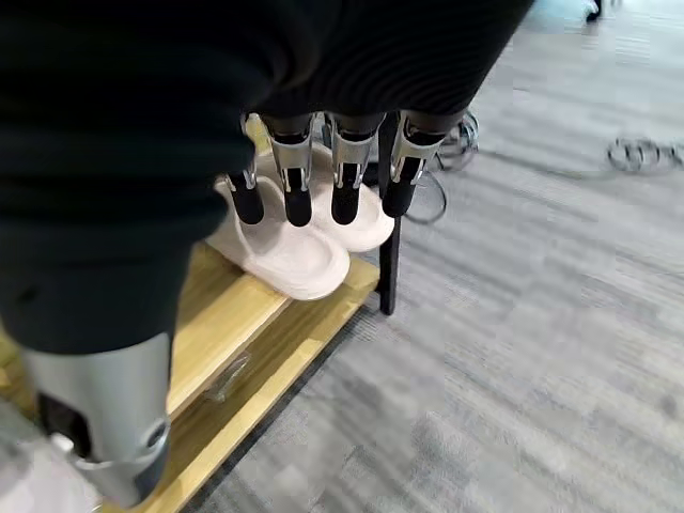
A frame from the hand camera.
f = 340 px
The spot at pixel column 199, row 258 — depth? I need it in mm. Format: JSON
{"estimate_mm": 481}
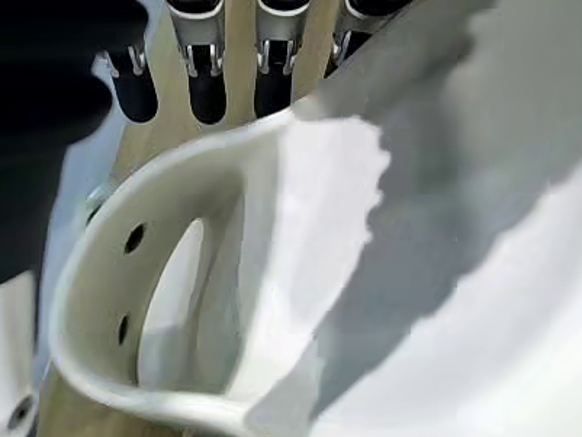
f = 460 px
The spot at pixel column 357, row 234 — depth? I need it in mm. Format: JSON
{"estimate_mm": 98}
